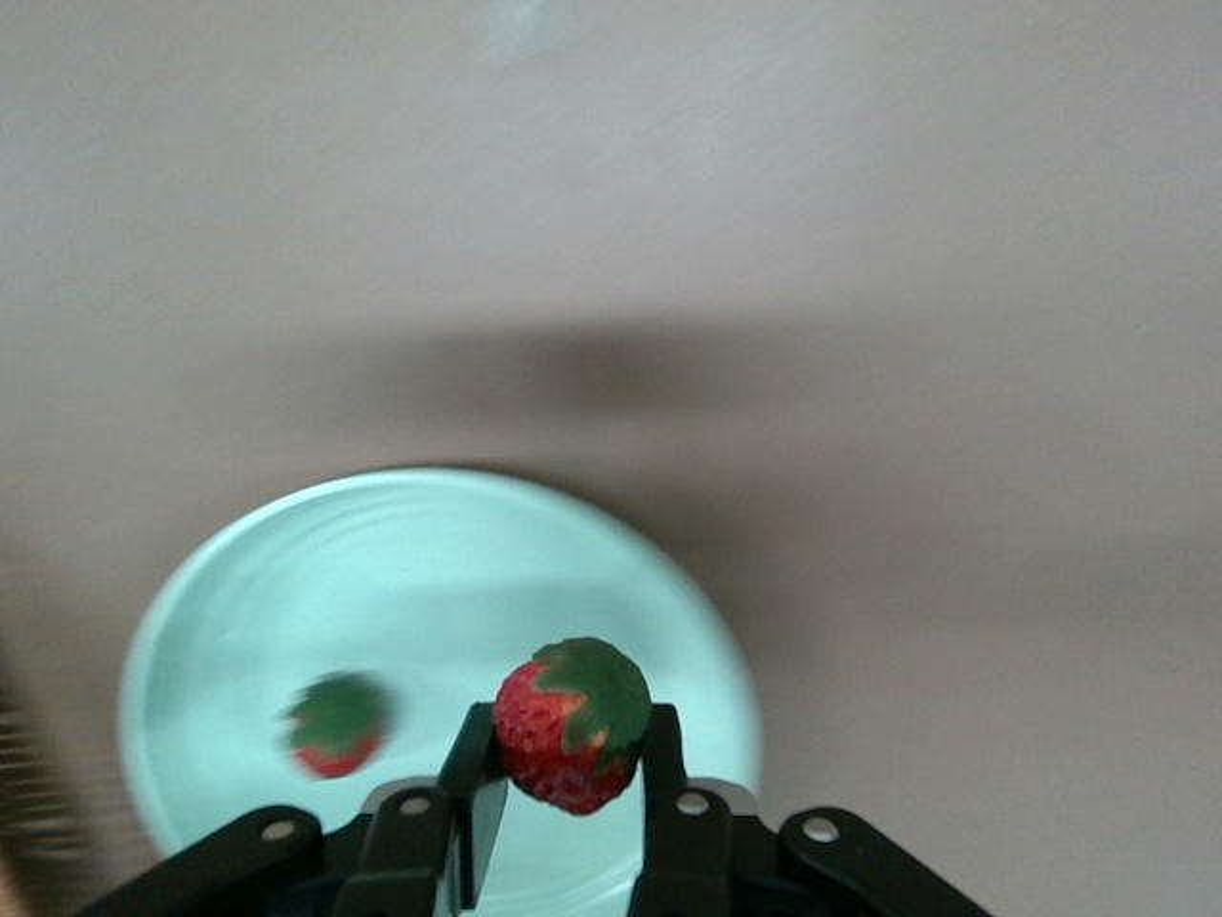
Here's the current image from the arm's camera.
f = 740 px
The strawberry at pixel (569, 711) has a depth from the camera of 5.4 in.
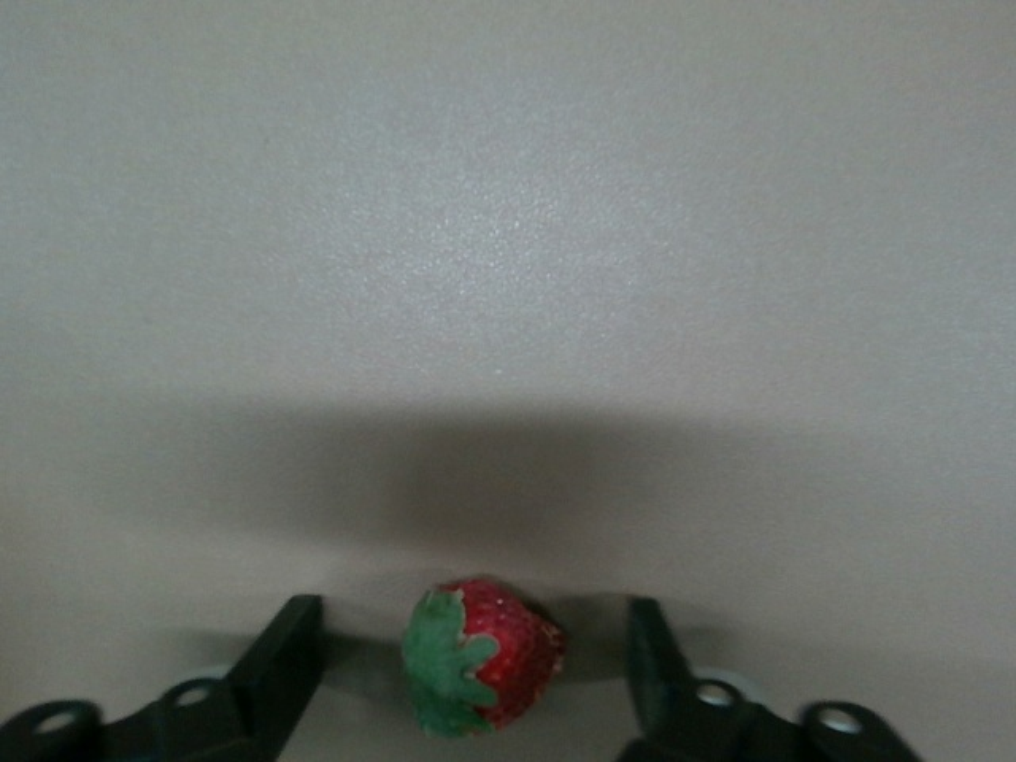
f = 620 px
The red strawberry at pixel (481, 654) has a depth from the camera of 5.1 in.
